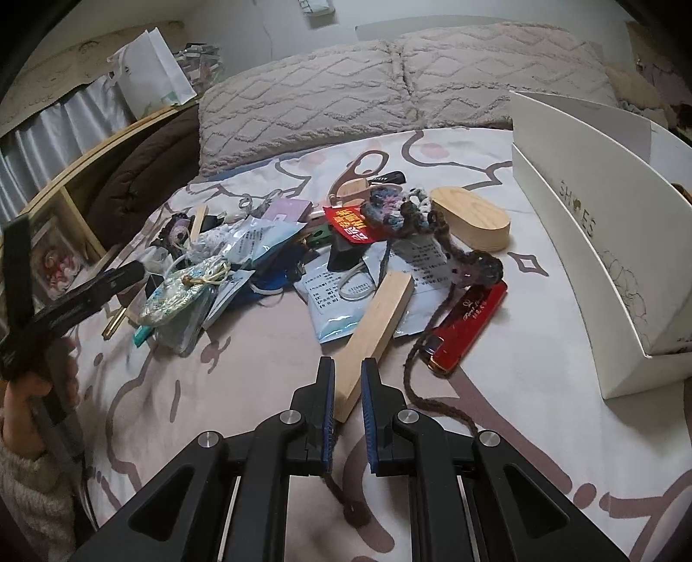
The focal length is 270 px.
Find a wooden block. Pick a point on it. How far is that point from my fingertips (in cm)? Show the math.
Where the fingertips would meet: at (350, 372), depth ≈ 12.9 cm
Wooden block: at (373, 332), depth ≈ 15.2 cm
Ahead = object depth - fingertip depth = 15.2 - 12.9 = 2.3 cm
Right of the fingertips ≈ 1.3 cm
Down from the fingertips ≈ -1.7 cm
Straight-line distance = sqrt(ahead^2 + right^2 + down^2) = sqrt(2.3^2 + 1.3^2 + (-1.7)^2) = 3.1 cm
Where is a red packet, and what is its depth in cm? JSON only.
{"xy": [347, 219], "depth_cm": 23.1}
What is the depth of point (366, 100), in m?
0.53
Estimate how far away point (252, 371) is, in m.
0.17
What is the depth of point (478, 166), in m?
0.30
